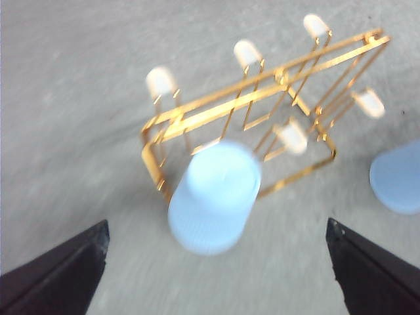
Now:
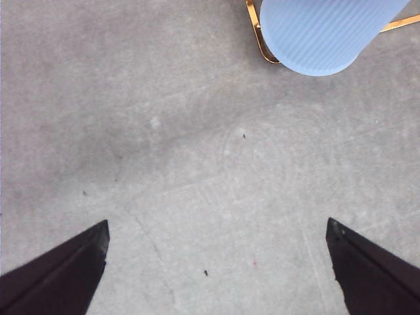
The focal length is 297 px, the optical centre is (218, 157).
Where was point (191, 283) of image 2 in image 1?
out of view
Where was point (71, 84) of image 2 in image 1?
hidden
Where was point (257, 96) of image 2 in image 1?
[182, 264]
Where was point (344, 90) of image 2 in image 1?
[248, 245]
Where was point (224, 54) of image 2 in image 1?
[152, 234]
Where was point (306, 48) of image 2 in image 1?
[201, 239]
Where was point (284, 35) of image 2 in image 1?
[185, 231]
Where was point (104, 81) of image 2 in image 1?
hidden
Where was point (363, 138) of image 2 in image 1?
[271, 282]
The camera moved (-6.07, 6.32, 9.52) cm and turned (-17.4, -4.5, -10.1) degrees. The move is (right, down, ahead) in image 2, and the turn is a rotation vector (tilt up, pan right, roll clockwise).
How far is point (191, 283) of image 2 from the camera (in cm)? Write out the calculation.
Match in image 1: out of view, so can't triangulate
Estimated depth: about 26.1 cm
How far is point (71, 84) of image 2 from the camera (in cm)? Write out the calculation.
Match in image 1: hidden, so can't triangulate
Estimated depth: about 26.4 cm
